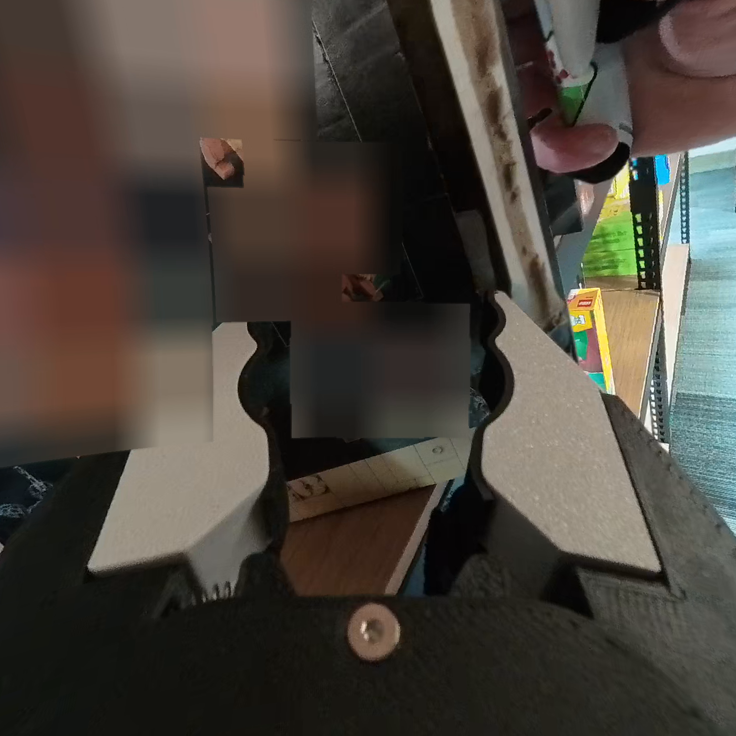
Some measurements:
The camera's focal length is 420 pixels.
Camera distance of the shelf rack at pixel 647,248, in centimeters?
I'd say 93.6cm.
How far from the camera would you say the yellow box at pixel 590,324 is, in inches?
Looks like 27.0in.
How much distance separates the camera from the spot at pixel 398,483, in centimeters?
Somewhere near 21.3cm.
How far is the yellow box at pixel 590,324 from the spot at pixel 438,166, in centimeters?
66.8cm
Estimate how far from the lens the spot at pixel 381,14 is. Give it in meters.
Roughly 0.098m from the viewpoint.
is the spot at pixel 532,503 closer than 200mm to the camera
yes
